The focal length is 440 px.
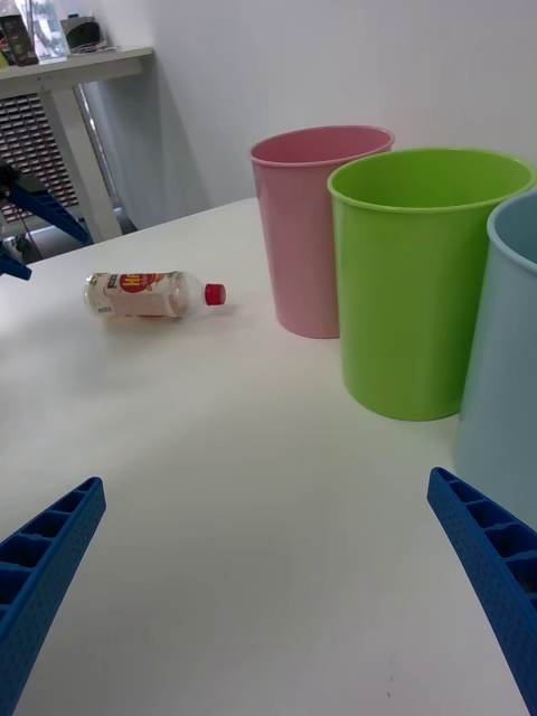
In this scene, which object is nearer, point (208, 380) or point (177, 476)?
point (177, 476)

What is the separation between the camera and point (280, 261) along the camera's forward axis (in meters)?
0.49

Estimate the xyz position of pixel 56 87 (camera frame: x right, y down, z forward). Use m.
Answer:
(-0.590, -0.779, 1.236)

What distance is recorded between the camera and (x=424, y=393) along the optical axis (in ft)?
1.28

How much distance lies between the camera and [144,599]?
336 millimetres

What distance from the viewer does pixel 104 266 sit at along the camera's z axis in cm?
79.4

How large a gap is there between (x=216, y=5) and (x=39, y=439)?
910 mm

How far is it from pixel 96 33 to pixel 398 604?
196.6cm

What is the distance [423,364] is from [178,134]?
4.114ft

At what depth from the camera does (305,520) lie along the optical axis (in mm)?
357

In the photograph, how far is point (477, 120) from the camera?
0.49m

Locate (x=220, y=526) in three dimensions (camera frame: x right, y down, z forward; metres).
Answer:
(-0.036, 0.138, 0.367)

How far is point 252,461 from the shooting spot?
41.1cm

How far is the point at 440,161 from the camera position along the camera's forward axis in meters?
0.42

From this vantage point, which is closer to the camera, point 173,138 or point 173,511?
point 173,511

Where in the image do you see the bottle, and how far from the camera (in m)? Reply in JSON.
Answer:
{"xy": [147, 294], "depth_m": 0.587}

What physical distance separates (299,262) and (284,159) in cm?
15.3

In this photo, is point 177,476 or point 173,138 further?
point 173,138
